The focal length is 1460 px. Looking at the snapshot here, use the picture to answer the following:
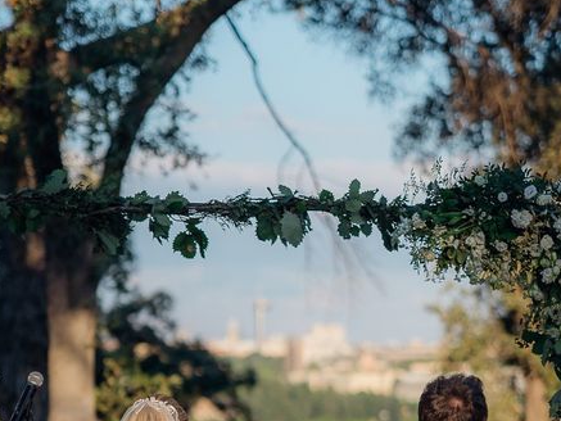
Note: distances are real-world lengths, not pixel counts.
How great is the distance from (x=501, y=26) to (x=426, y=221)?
10.6m

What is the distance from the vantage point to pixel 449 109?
746 inches

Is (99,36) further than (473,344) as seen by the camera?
No

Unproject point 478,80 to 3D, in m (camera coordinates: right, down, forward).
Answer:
(2.45, -1.61, 18.07)

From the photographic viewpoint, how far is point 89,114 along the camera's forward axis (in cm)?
1399

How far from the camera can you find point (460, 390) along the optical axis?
5.16 m

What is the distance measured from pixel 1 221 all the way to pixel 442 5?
428 inches

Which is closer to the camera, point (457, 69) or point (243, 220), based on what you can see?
point (243, 220)

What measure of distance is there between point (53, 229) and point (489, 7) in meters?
6.04

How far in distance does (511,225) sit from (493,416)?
14.8 m

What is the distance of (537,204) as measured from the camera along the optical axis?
741cm

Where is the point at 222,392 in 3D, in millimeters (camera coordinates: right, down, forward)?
(-1054, 3311, 26615)

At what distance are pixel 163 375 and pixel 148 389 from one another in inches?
43.3

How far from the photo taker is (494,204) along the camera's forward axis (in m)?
7.41

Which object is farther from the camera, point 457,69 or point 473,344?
point 473,344

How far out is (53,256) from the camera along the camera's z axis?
15209 millimetres

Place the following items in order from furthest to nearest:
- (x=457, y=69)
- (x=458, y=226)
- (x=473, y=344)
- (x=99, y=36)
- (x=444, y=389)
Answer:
(x=473, y=344), (x=457, y=69), (x=99, y=36), (x=458, y=226), (x=444, y=389)

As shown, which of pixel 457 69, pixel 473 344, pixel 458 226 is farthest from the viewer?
pixel 473 344

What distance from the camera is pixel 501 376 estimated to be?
21.7 m

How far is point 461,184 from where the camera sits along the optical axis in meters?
7.55

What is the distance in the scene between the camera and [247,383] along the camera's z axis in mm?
26873

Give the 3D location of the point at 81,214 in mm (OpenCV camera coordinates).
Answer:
(-1088, 25, 7938)

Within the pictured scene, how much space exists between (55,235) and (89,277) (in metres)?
0.78
